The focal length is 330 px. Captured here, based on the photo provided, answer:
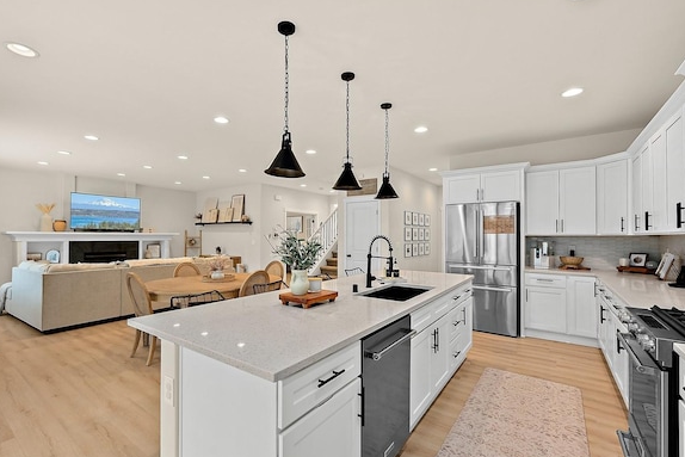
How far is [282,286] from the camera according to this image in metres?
4.37

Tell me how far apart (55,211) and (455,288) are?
8962 mm

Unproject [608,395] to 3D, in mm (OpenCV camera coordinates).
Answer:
(2272, 1438, 2914)

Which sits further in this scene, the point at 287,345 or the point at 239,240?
the point at 239,240

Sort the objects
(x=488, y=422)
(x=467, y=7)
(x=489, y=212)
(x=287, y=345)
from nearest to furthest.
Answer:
(x=287, y=345) → (x=467, y=7) → (x=488, y=422) → (x=489, y=212)

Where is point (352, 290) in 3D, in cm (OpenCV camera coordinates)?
(7, 50, 263)

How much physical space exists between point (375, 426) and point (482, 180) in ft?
13.1

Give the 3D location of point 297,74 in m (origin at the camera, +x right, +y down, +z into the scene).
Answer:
(-0.39, -1.31, 2.79)

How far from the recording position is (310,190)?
33.0 ft

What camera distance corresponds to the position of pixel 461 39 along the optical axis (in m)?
2.34

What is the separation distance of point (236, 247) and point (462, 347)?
7.21 meters

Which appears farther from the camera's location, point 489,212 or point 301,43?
point 489,212

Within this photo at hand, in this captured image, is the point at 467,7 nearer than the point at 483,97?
Yes

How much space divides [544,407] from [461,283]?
1140 millimetres

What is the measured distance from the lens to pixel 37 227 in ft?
23.5

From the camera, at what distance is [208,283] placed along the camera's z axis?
3.90 m

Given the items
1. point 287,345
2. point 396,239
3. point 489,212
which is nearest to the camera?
point 287,345

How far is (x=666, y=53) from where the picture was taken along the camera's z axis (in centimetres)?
256

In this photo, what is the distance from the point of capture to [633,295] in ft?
8.70

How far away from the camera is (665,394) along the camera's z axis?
1.57m

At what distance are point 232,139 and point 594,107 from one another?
173 inches

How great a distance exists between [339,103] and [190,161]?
3935mm

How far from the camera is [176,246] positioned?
9.80 m
